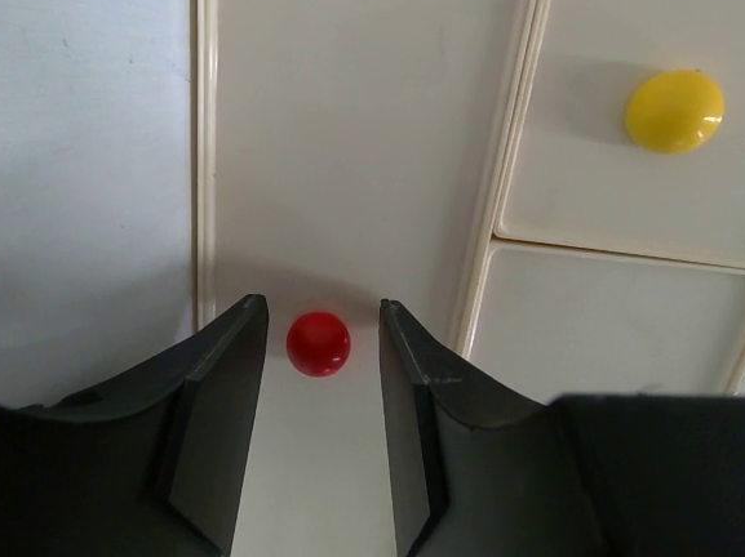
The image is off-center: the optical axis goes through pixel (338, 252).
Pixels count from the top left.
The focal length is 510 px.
Input: Give the yellow knob's coordinates in the camera frame, in millimeters, with axes x right, y down, z forward.
Output: [78, -33, 116]
